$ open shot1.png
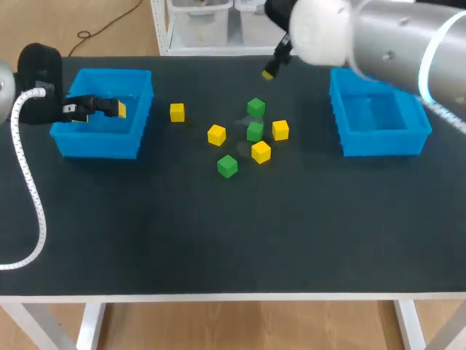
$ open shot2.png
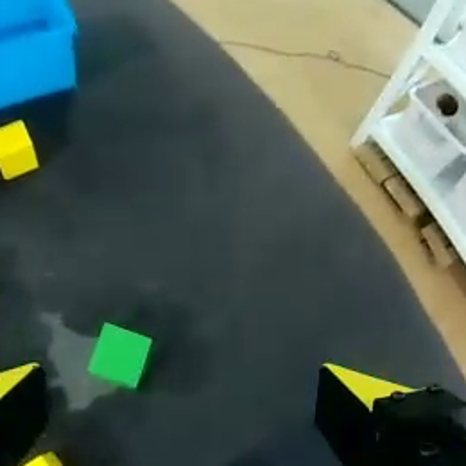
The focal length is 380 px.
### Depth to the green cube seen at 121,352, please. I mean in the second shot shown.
It's 20.3cm away.

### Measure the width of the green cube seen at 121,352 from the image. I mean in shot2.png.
It measures about 3.1cm.

